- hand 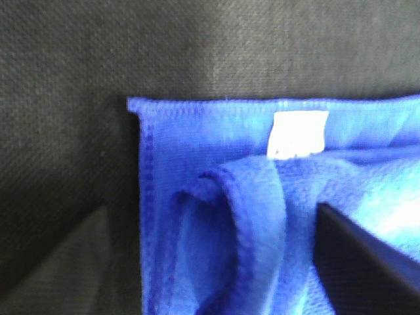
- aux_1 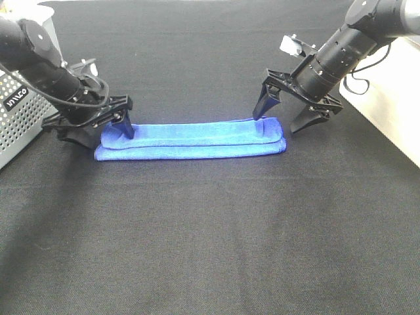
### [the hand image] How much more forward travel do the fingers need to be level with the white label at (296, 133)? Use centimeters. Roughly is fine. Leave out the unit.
3

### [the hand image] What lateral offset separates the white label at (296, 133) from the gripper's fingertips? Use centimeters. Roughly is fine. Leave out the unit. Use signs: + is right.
4

